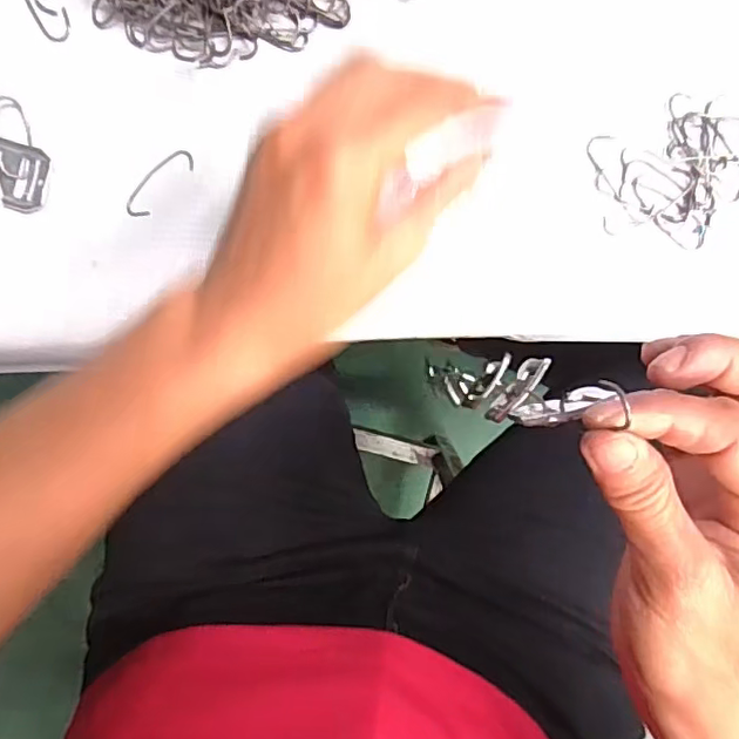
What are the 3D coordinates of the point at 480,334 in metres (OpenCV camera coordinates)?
(0.057, -0.018, 0.329)

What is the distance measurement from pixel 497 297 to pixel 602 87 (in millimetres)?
116

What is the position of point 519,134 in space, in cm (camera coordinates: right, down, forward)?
(7.4, -11.6, 31.8)

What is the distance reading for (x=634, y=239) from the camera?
32.6 cm

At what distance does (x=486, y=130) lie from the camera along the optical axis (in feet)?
0.71

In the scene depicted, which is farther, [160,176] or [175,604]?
[175,604]

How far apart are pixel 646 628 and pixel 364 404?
35.55 inches

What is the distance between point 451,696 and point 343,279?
0.701 feet

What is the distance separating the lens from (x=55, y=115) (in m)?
0.31

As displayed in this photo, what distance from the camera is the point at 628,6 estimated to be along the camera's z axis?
1.045ft

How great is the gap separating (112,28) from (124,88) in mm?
30

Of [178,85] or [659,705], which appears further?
[178,85]

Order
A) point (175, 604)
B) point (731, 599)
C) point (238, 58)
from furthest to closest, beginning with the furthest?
point (175, 604) → point (238, 58) → point (731, 599)

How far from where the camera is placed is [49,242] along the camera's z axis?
0.32 m

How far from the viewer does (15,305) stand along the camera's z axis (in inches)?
12.43

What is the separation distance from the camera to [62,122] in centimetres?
31.4

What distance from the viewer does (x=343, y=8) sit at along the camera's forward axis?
0.32 m

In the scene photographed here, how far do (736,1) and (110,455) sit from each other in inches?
14.13

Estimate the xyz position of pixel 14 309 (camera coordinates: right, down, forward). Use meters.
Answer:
(-0.169, -0.029, 0.316)

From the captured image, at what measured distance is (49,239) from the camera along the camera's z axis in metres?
0.32

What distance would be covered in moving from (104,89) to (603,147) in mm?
245

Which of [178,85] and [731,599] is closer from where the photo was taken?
[731,599]

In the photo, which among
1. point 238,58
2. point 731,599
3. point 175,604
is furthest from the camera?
point 175,604
